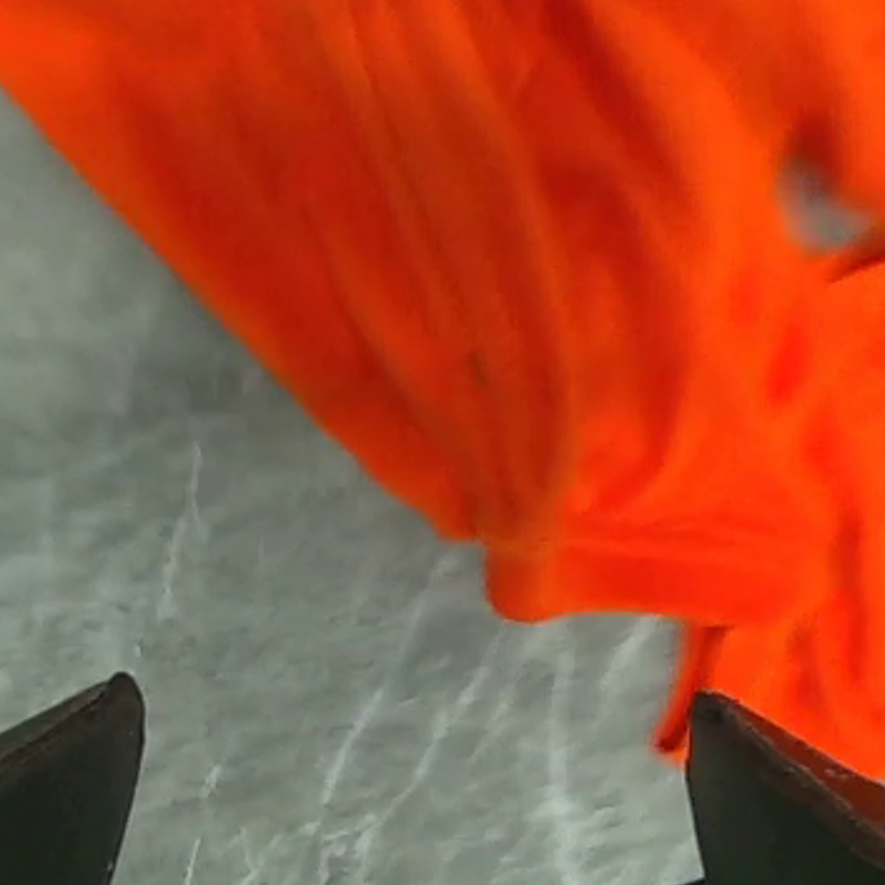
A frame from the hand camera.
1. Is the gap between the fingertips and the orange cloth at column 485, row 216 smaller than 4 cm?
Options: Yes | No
No
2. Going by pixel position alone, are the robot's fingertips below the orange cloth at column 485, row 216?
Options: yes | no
yes
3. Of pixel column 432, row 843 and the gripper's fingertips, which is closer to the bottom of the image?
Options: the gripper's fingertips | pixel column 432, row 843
pixel column 432, row 843
